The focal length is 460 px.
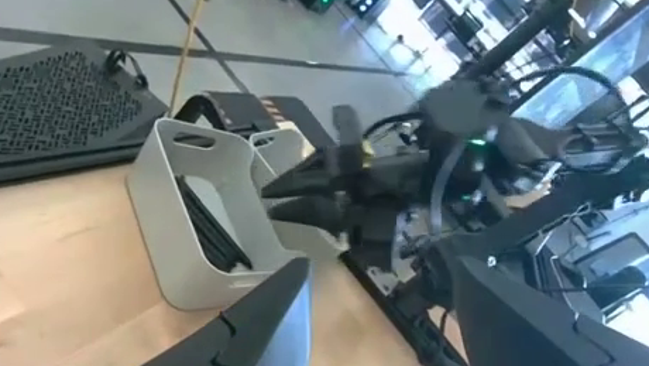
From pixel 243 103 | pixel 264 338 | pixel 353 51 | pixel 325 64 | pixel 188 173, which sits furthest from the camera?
pixel 353 51

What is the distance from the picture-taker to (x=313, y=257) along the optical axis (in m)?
0.57

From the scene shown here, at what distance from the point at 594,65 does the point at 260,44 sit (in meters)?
2.83

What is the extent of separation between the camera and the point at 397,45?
16.592ft

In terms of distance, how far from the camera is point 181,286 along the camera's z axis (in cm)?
43.7

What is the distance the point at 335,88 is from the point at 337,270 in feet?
11.13

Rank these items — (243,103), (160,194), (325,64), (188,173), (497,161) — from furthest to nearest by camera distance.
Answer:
(325,64)
(243,103)
(188,173)
(160,194)
(497,161)

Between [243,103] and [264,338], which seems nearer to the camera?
[264,338]

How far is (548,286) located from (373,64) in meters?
4.36

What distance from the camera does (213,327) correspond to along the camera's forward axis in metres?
0.07

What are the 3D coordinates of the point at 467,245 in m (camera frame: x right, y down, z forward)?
(0.206, 0.089, 0.644)

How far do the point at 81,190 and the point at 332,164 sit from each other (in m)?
0.26

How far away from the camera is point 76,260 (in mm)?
412

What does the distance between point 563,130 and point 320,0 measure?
15.884 feet

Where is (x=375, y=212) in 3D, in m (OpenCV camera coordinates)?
(0.049, 0.028, 0.427)

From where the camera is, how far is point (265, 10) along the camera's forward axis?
405.7 centimetres

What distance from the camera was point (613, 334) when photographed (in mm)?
65

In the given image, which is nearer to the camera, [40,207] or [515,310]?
[515,310]

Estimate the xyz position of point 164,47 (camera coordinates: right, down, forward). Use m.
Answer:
(-0.863, -0.730, 2.525)

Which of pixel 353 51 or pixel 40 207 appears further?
pixel 353 51

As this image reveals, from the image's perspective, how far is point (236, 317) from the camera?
0.07 m

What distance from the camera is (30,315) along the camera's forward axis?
1.164ft

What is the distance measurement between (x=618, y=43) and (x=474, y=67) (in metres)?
0.31
